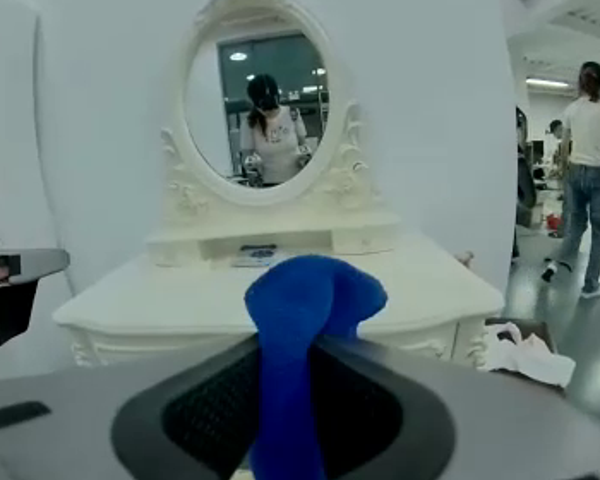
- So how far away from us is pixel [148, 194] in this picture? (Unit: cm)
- About 79.8 cm.
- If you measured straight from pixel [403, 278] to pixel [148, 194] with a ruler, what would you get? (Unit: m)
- About 0.823 m.
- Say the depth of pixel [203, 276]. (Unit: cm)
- About 65.3 cm.
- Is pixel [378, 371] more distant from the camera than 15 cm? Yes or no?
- No.
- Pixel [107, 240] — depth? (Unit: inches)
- About 34.1 in.
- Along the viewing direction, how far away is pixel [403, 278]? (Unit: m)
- About 0.556 m.
